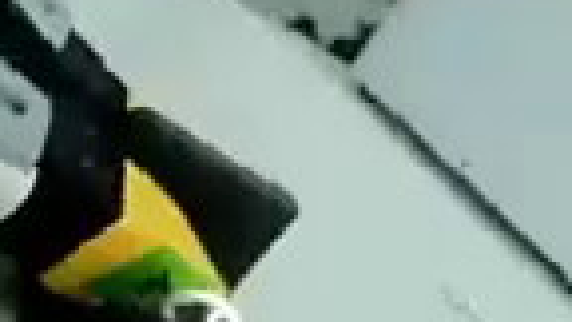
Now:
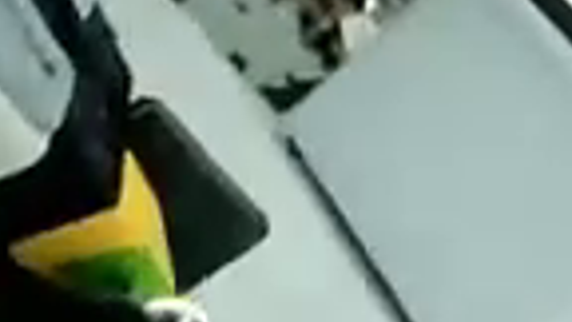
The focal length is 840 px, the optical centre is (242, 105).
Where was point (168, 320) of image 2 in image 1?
[194, 315]
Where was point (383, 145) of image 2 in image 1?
[445, 71]
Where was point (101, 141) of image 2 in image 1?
[93, 158]
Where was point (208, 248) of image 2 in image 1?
[243, 231]
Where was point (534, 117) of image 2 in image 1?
out of view
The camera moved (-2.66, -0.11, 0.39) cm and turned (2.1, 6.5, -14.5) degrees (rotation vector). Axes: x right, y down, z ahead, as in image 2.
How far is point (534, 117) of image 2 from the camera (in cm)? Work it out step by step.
Same point in image 1: out of view, so can't triangulate
Depth by eye ≈ 73.8 cm
